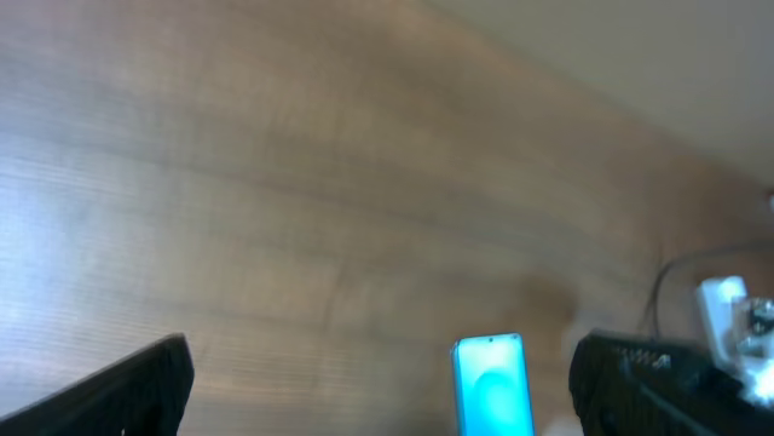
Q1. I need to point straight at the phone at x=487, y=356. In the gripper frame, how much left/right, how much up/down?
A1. Right by 8.2 cm; down by 16.8 cm.

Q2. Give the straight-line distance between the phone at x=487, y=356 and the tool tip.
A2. Around 25.0 cm.

